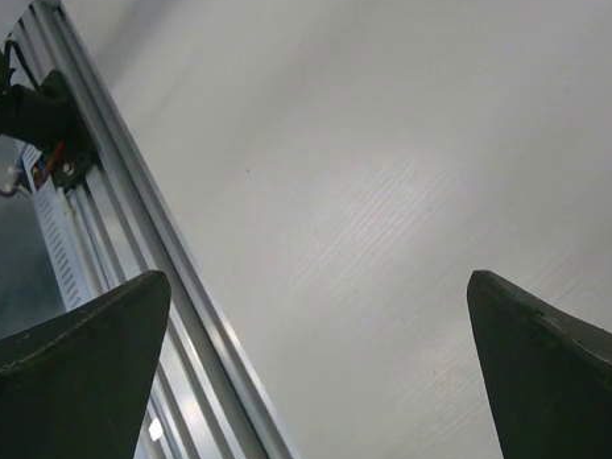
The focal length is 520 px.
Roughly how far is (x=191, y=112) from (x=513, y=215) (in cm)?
33.3

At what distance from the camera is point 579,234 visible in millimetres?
281

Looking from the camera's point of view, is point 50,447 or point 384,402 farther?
point 384,402

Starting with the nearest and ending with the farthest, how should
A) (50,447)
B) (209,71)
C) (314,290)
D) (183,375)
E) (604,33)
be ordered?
(50,447)
(604,33)
(314,290)
(183,375)
(209,71)

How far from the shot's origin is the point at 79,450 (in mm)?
99

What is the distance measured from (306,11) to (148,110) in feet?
0.691

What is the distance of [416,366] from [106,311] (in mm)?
246

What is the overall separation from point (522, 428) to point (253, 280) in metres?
0.318

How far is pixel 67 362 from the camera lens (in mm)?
93

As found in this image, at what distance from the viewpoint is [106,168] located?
0.577 meters

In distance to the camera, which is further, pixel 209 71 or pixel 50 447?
pixel 209 71

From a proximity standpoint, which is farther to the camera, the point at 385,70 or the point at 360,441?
the point at 385,70

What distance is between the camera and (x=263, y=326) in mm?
399

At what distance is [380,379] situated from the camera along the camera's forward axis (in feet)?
1.092

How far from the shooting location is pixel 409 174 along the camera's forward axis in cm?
35.3

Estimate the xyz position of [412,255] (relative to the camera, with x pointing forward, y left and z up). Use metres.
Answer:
(0.338, -0.070, -0.017)

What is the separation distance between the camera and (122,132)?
58.3 cm

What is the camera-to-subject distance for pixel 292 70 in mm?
443

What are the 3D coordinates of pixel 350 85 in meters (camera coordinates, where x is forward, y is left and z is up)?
(0.402, -0.035, 0.113)

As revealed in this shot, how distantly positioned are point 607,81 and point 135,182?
437 mm

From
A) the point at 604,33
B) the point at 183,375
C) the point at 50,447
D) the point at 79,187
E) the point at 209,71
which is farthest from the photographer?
the point at 79,187

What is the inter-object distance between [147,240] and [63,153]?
0.207 metres

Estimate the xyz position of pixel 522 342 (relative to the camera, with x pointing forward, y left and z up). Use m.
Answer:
(0.109, -0.046, -0.024)
